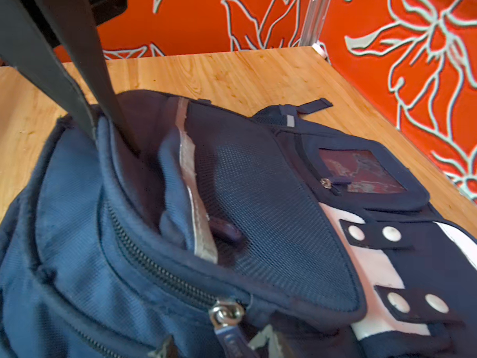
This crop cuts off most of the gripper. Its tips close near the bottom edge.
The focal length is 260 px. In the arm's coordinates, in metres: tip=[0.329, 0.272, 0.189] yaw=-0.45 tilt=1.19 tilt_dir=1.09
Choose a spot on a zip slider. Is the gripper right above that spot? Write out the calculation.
Zip slider: at (227, 312)
Spot straight below the gripper: (218, 348)
Gap right in the image: about 0.002 m
Gap up in the image: about 0.010 m
Image right, in the arm's axes = (cos(yaw), sin(yaw)) = (cos(-0.45), sin(-0.45)) = (0.900, -0.435)
Image up, in the arm's axes = (-sin(yaw), cos(yaw)) = (0.435, 0.900)
Move = gap right * image right + gap up * image up = 0.002 * (0.900, -0.435) + 0.010 * (0.435, 0.900) = (0.006, 0.008) m
Goal = tip + move = (0.329, 0.272) + (0.006, 0.008) = (0.335, 0.280) m
Distance to move = sqrt(0.006^2 + 0.008^2) = 0.010 m
Lined up (within 0.02 m)? 0.010 < 0.02, so yes
